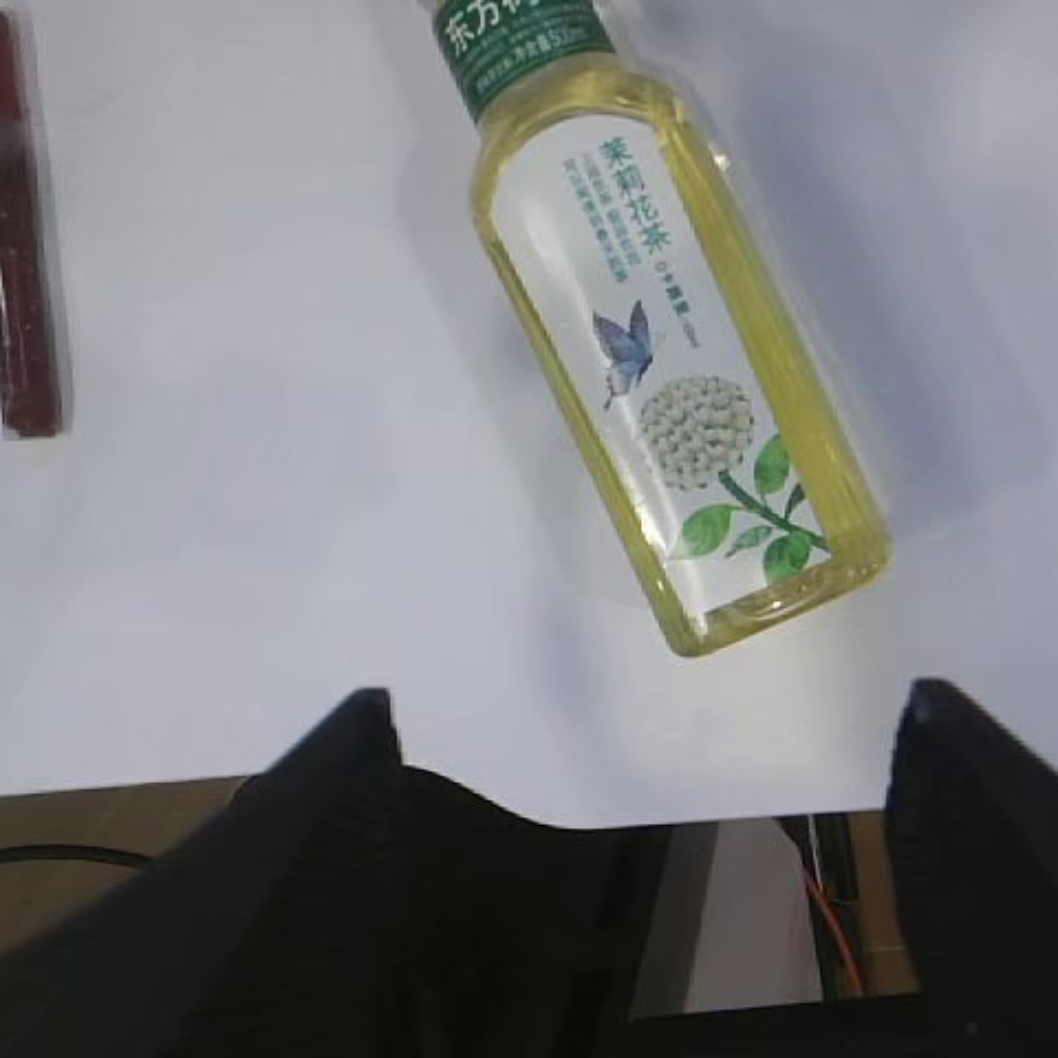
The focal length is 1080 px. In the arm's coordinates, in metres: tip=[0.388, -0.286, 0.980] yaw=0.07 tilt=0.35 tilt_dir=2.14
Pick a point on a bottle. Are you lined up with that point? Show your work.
Bottle: at (660, 331)
Where the gripper would land: (728, 535)
Offset right in the image ≈ -0.016 m
Offset up in the image ≈ 0.046 m
Image right, in the arm's axes = (cos(yaw), sin(yaw)) = (cos(0.07), sin(0.07)) = (0.998, 0.070)
Image up, in the arm's axes = (-sin(yaw), cos(yaw)) = (-0.070, 0.998)
Move = offset right · image right + offset up · image up = -0.016 · (0.998, 0.070) + 0.046 · (-0.070, 0.998) = (-0.019, 0.045) m
Goal = tip + move = (0.388, -0.286) + (-0.019, 0.045) = (0.369, -0.241) m
Length of the move = √((-0.019)² + 0.045²) = 0.049 m
Lined up (within 0.02 m)? 0.049 ≥ 0.02, so no
